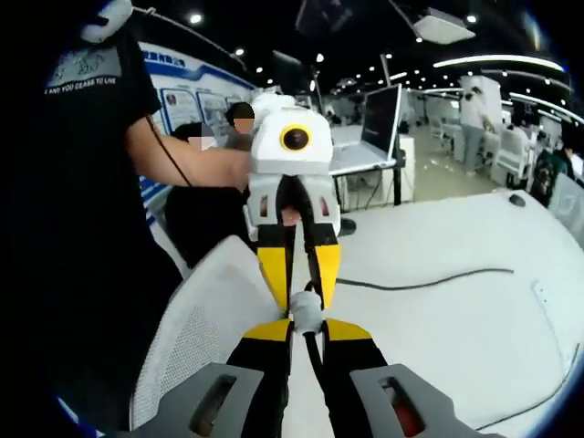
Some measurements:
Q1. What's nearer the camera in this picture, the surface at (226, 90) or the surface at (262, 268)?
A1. The surface at (262, 268)

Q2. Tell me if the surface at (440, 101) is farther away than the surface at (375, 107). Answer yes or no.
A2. Yes

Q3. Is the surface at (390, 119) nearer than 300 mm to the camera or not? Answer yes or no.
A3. No

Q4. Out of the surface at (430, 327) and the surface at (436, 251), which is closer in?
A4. The surface at (430, 327)

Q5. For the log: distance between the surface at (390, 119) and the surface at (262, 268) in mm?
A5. Around 563 mm

